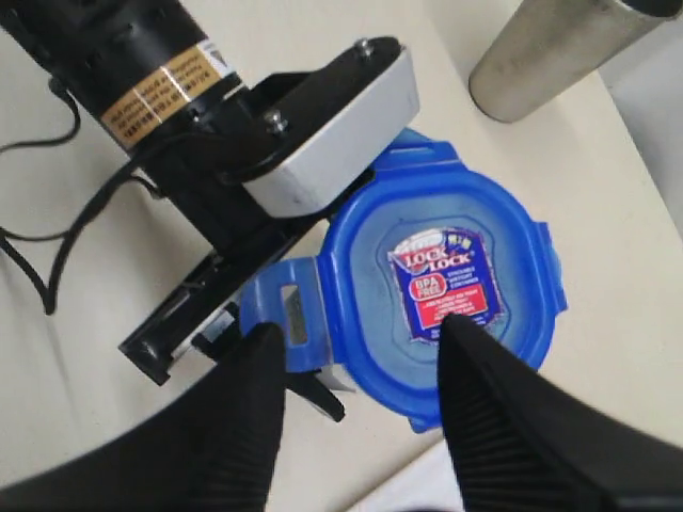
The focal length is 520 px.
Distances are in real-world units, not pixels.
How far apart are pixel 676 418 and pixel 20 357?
1.543 ft

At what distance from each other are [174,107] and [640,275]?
1.364ft

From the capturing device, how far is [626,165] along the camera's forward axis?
1.579ft

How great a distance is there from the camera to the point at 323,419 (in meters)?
0.338

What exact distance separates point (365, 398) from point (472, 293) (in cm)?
18.3

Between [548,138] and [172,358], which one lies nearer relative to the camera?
[172,358]

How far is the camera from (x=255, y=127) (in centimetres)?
16.8

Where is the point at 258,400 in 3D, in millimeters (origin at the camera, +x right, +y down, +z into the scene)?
(-14, 29, 91)

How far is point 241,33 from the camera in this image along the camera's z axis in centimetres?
39.6

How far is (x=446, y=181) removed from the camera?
201 millimetres

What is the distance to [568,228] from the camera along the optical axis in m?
0.441

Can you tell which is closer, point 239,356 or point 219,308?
point 239,356

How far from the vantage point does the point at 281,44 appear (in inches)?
15.92

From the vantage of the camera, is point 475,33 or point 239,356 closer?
point 239,356

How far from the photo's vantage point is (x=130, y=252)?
0.328 metres

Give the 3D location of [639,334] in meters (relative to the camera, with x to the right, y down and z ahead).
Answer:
(0.244, 0.082, 0.434)

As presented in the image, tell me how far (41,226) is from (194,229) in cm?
8.8

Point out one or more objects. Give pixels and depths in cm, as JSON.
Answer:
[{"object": "lid", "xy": [448, 282], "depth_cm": 19.0}]
